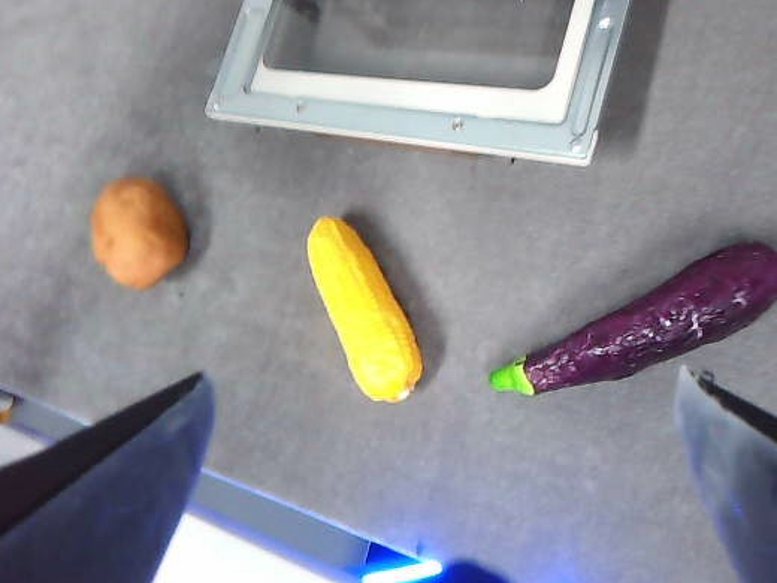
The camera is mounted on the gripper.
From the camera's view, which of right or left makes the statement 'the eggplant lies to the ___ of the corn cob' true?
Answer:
right
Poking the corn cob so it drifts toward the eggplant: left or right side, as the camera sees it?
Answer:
left
